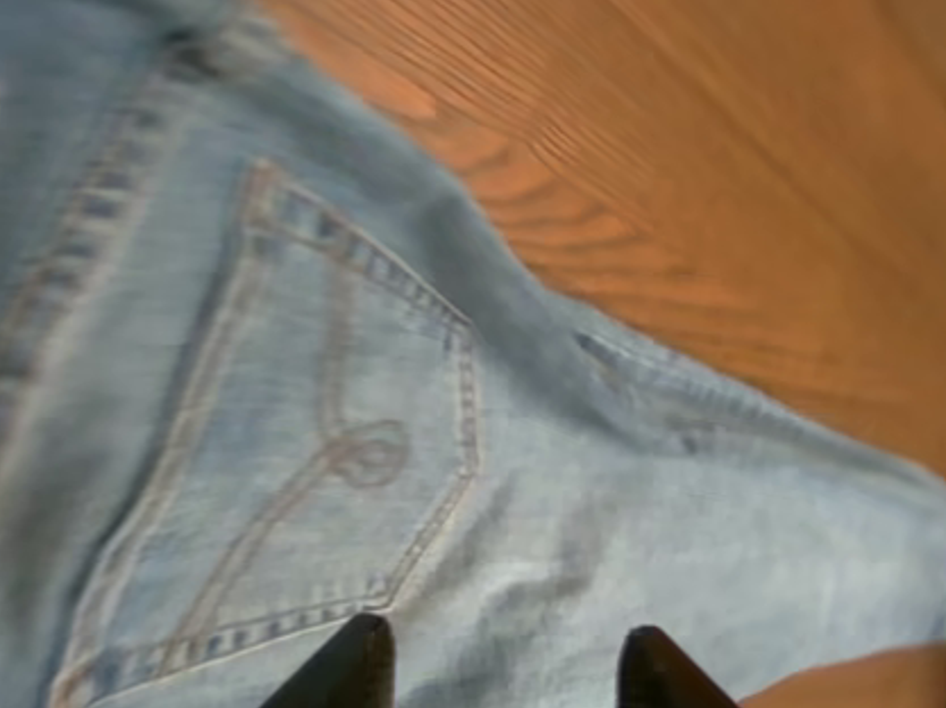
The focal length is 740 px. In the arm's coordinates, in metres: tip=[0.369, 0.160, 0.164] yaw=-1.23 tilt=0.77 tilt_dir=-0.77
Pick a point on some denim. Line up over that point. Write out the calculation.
Denim: at (203, 405)
Spot straight below the gripper: (133, 436)
Offset right in the picture ≈ 0.022 m
Offset up in the picture ≈ 0.007 m
Picture right, in the arm's axes = (cos(yaw), sin(yaw)) = (cos(-1.23), sin(-1.23)) = (0.334, -0.942)
Picture up, in the arm's axes = (-sin(yaw), cos(yaw)) = (0.942, 0.334)
Move = offset right × picture right + offset up × picture up = 0.022 × (0.334, -0.942) + 0.007 × (0.942, 0.334) = (0.014, -0.018) m
Target = tip + move = (0.369, 0.160) + (0.014, -0.018) = (0.383, 0.142) m
Length of the move = √(0.014² + (-0.018)²) = 0.023 m
Already lined up (within 0.02 m)? 0.023 ≥ 0.02, so no
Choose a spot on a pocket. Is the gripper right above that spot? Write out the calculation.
Pocket: at (314, 461)
Spot straight below the gripper: (133, 436)
Offset right in the picture ≈ 0.060 m
Offset up in the picture ≈ -0.017 m
Picture right, in the arm's axes = (cos(yaw), sin(yaw)) = (cos(-1.23), sin(-1.23)) = (0.334, -0.942)
Picture up, in the arm's axes = (-sin(yaw), cos(yaw)) = (0.942, 0.334)
Move = offset right × picture right + offset up × picture up = 0.060 × (0.334, -0.942) + (-0.017) × (0.942, 0.334) = (0.004, -0.062) m
Target = tip + move = (0.369, 0.160) + (0.004, -0.062) = (0.373, 0.098) m
Length of the move = √(0.004² + (-0.062)²) = 0.062 m
Lined up (within 0.02 m)? 0.062 ≥ 0.02, so no
